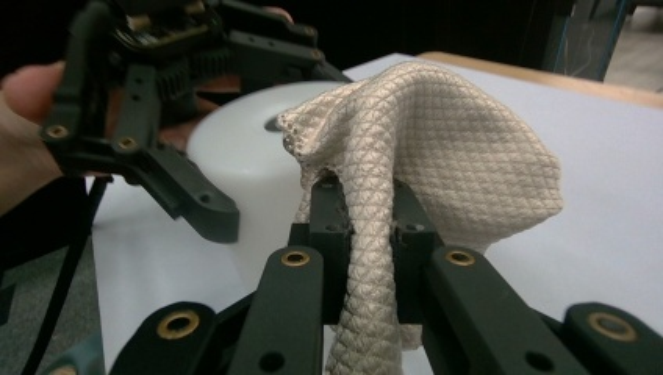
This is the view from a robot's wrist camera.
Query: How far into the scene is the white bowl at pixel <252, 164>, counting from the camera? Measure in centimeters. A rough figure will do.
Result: approximately 12 centimeters
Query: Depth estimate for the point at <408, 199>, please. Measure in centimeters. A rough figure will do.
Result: approximately 9 centimeters
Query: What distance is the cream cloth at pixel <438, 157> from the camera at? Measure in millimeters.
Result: approximately 98 millimeters
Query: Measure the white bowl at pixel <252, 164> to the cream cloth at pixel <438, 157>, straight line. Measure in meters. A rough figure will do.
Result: approximately 0.06 meters
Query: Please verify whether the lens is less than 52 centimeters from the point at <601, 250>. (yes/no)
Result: yes
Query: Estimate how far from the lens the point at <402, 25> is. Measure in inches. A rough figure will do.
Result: approximately 52 inches
